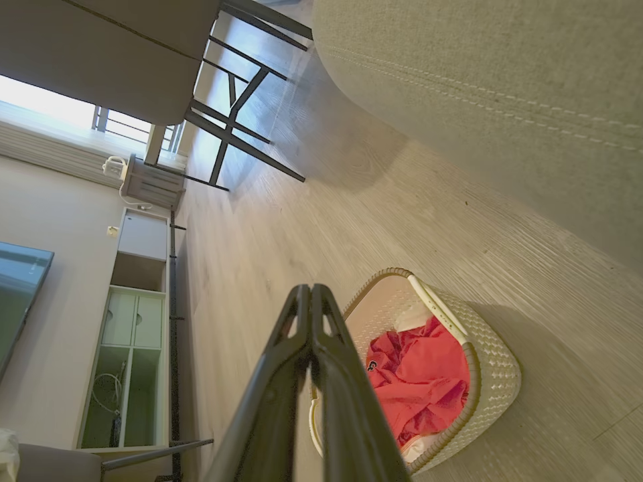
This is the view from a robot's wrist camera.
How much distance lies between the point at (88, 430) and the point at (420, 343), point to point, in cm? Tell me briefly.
Straight line: 192.2 cm.
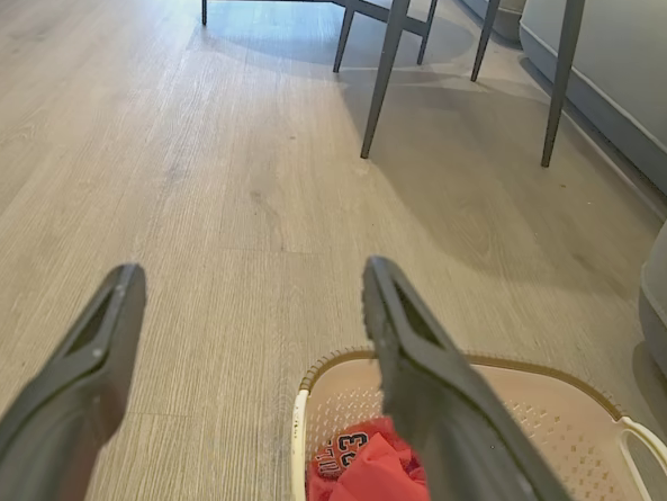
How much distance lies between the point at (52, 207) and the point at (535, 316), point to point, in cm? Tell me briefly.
Straight line: 81.3 cm.
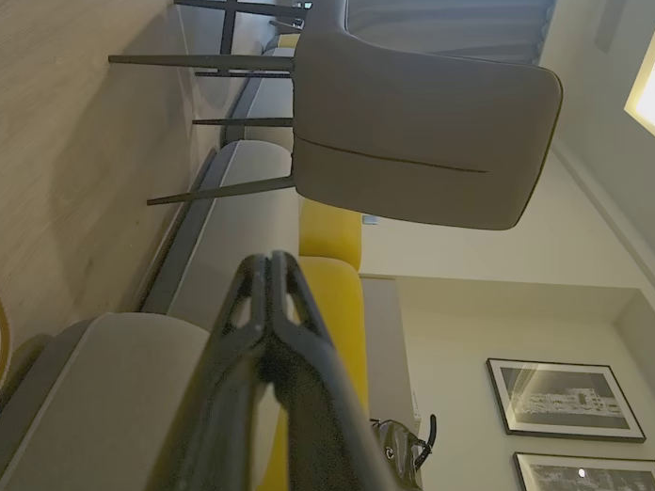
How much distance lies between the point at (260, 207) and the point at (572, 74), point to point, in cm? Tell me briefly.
Straight line: 318.4 cm.
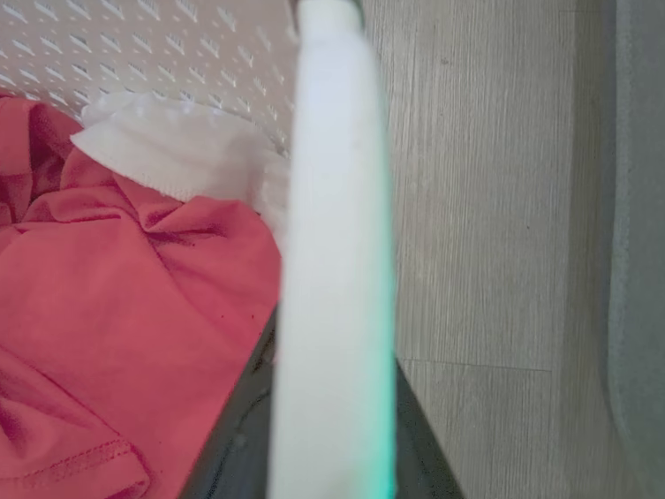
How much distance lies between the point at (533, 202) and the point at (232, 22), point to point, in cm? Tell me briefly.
Straight line: 33.2 cm.
